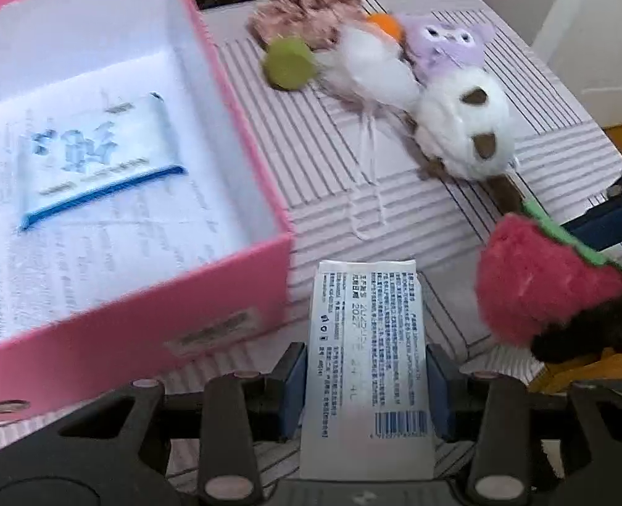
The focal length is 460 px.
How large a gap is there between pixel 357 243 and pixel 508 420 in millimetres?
230

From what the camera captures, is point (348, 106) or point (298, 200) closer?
point (298, 200)

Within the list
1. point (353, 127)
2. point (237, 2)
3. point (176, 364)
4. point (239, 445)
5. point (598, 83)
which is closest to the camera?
point (239, 445)

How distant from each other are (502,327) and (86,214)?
0.272 m

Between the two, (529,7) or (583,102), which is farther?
(583,102)

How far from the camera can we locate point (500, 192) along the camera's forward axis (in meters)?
0.328

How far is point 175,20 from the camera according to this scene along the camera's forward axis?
0.320m

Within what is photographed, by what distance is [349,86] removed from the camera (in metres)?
0.340

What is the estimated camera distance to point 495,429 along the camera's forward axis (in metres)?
0.078

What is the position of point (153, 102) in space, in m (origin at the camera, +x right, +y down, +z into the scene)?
(-0.125, -0.116, 0.334)

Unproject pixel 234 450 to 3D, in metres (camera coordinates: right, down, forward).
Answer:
(-0.014, 0.034, 0.075)

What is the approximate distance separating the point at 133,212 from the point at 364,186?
0.165m

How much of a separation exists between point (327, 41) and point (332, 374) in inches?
12.30

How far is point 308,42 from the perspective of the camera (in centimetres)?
37.7

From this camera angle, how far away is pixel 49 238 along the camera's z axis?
0.284 meters

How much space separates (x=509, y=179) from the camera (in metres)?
0.346

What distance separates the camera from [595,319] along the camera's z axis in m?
0.133

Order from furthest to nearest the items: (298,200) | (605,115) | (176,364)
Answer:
(605,115) > (298,200) > (176,364)

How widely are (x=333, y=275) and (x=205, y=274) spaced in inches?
1.91

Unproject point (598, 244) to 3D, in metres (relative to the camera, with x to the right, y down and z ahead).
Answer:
(0.128, -0.003, 0.178)

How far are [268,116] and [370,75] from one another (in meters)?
0.087

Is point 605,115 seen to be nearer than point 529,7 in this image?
No

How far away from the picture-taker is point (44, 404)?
0.715 ft
